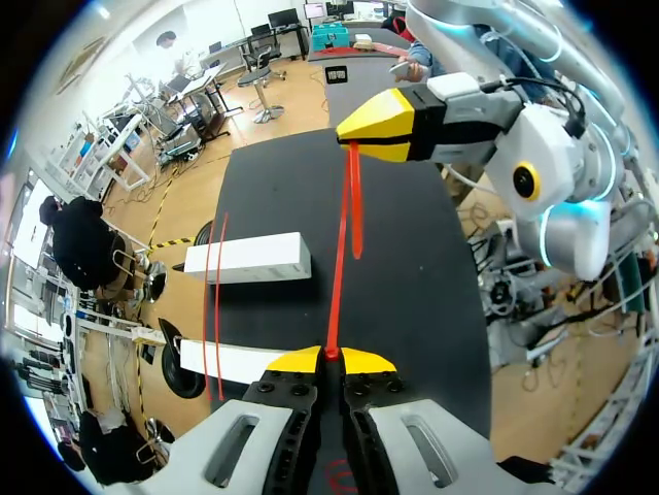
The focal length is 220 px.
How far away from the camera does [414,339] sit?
417mm

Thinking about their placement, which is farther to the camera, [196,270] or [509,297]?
[509,297]

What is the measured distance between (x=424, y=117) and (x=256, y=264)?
368mm

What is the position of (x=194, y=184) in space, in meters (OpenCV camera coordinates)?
(-1.403, -0.708, 1.771)

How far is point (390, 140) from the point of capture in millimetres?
125

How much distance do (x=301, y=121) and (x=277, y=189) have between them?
70.74 inches

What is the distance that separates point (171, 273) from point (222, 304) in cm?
142.8

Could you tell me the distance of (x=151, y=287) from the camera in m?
1.368

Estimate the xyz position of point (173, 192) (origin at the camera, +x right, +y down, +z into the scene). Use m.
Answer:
(-1.711, -0.665, 1.786)

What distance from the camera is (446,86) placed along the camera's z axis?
0.285 ft

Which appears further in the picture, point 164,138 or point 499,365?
point 164,138

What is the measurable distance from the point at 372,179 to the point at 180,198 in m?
2.031

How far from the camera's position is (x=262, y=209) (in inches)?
22.70

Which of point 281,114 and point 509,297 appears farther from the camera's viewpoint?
point 281,114

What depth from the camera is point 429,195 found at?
54.4 cm

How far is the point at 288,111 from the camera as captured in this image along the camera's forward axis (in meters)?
2.043

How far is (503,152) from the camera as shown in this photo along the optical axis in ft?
0.376
